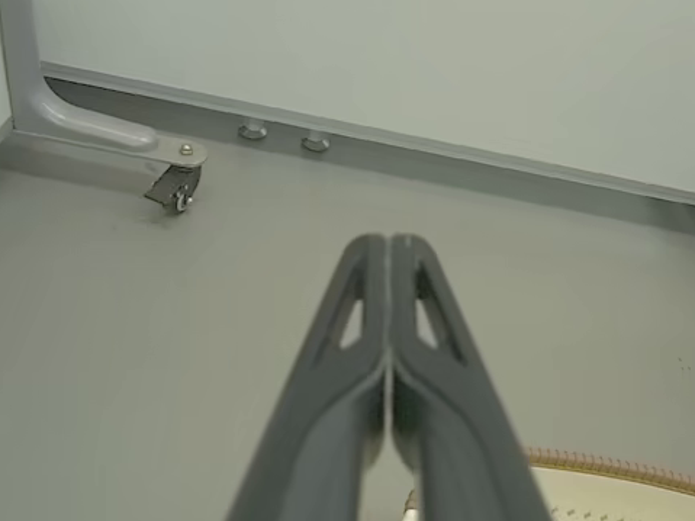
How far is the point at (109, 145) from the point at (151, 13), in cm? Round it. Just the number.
17
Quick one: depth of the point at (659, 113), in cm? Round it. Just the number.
87
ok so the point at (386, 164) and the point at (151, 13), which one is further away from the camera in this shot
point at (386, 164)
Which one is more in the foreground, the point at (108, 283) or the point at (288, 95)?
point at (108, 283)
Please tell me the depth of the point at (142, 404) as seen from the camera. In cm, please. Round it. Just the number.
65
